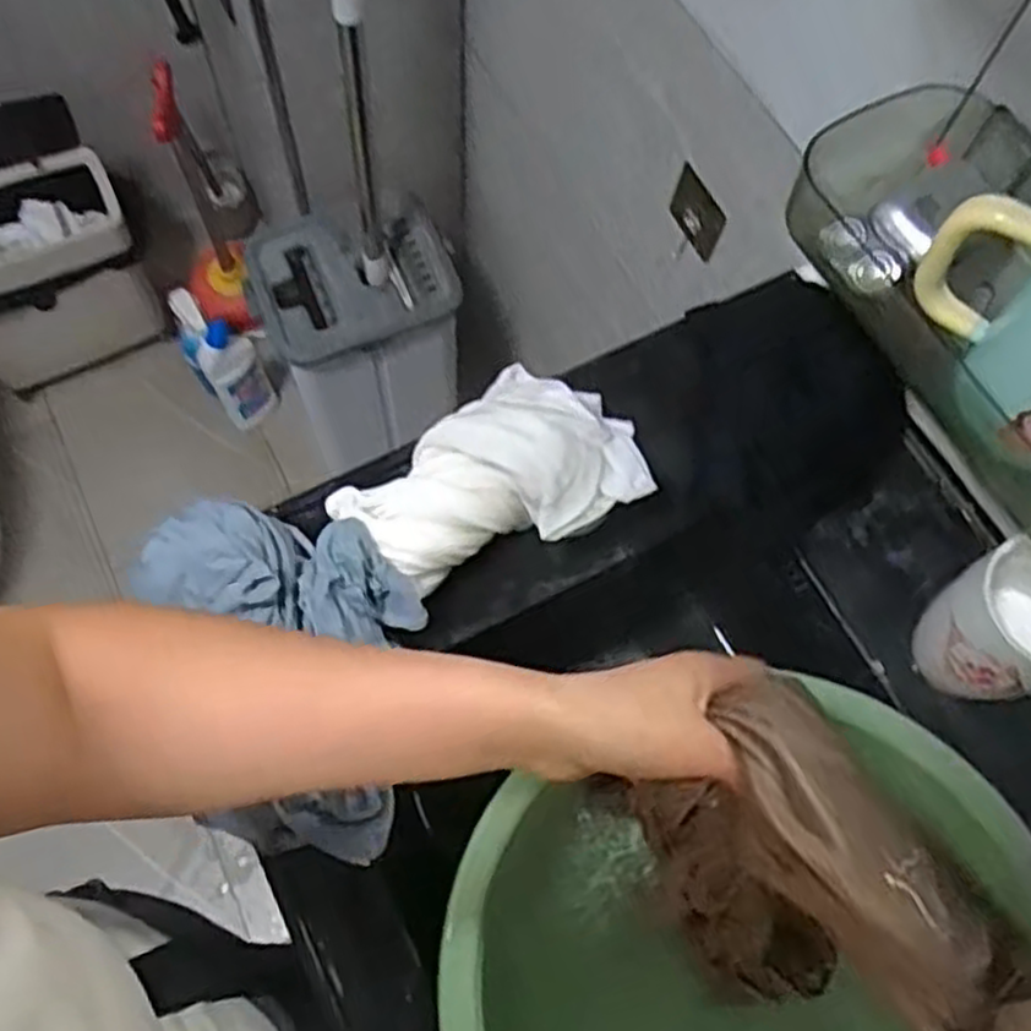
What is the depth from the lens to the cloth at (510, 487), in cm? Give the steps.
Opposite edges: (382, 556), (601, 398)
Real size across the line of sight: about 16.6 cm
Size in the image = sqrt((601 - 382)^2 + (556 - 398)^2) = 270 px
Focal length: about 940 px
Depth = focal length * real size / size in the image = 940 * 16.6 / 270 = 57.8 cm
